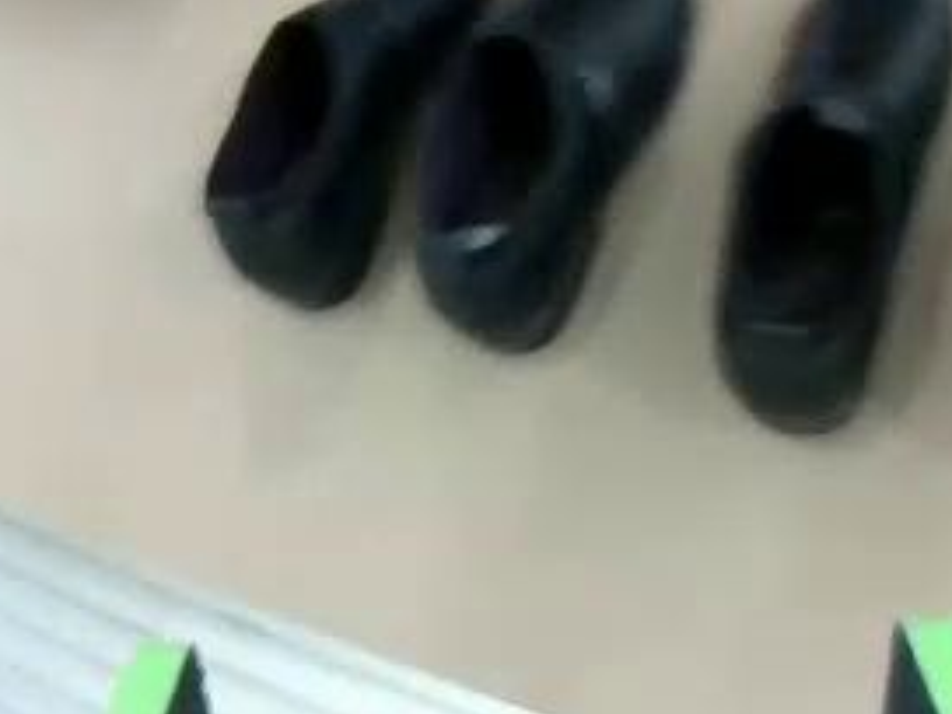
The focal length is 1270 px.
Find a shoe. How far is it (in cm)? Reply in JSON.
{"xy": [565, 82], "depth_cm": 55.9}
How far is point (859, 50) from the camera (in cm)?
53.2
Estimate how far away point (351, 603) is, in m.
0.597
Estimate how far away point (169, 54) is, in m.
0.759
